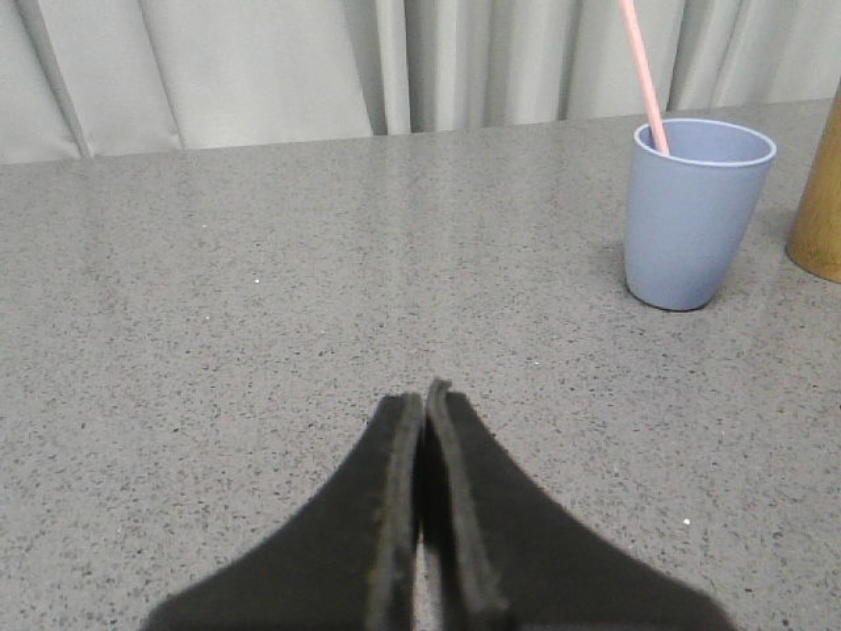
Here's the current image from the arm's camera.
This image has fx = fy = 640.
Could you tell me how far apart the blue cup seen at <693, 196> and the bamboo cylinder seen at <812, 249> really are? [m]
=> 0.150 m
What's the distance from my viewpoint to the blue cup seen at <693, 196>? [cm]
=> 35.9 cm
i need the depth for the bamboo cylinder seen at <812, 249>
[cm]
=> 44.7 cm
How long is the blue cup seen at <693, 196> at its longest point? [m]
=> 0.119 m
